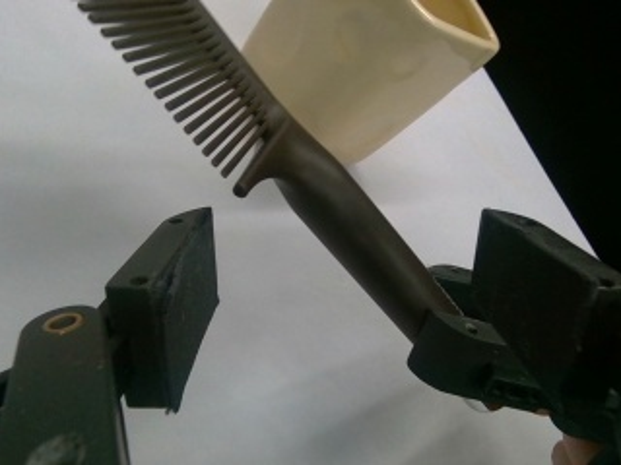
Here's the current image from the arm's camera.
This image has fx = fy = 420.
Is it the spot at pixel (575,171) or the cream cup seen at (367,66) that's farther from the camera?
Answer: spot at pixel (575,171)
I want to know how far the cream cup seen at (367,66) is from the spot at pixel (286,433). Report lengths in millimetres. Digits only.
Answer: 162
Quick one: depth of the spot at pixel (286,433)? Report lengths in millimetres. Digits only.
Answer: 176
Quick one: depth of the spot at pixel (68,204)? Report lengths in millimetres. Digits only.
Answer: 165
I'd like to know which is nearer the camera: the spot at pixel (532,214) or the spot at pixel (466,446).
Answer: spot at pixel (466,446)
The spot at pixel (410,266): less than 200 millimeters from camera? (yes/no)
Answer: yes
